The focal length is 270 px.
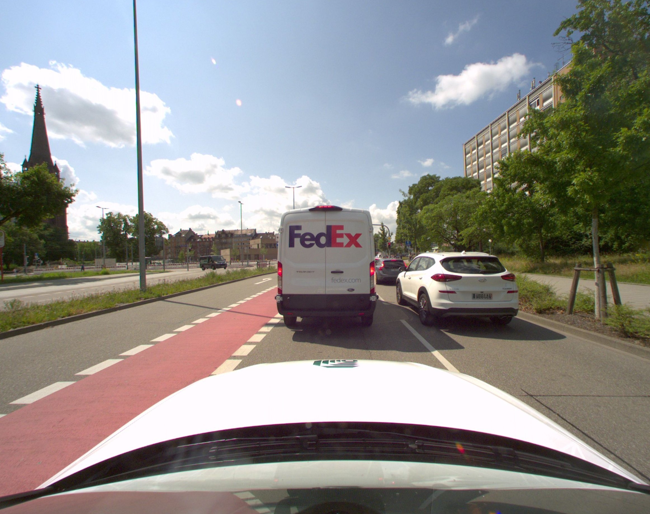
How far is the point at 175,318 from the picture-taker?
7.13 metres

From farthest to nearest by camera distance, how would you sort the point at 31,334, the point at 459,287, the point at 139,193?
the point at 139,193 → the point at 31,334 → the point at 459,287

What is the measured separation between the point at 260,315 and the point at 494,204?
16135mm

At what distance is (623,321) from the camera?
4538 millimetres

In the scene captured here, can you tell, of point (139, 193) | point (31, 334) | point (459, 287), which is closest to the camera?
point (459, 287)

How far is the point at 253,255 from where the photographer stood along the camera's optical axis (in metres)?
79.5

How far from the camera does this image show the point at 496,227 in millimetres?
17261

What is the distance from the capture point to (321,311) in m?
5.17

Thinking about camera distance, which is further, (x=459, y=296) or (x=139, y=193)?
(x=139, y=193)

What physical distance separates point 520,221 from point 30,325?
22126 mm

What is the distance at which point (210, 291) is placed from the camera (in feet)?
41.9

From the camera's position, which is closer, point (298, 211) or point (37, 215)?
point (298, 211)

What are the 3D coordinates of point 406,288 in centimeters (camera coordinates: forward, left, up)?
(778, -236, -88)

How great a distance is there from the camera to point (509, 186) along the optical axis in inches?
682

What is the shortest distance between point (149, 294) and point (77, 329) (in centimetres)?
402

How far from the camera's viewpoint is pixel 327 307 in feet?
17.1

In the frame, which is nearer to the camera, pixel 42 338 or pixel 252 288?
pixel 42 338

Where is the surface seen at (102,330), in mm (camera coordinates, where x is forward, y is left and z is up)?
(5900, 4730, -1547)

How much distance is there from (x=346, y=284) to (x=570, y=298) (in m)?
5.23

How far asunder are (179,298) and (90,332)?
4761 mm

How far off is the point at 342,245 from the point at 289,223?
3.76ft

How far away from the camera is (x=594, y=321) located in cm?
537

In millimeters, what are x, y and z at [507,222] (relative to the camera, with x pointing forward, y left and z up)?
(15801, -10812, 2024)
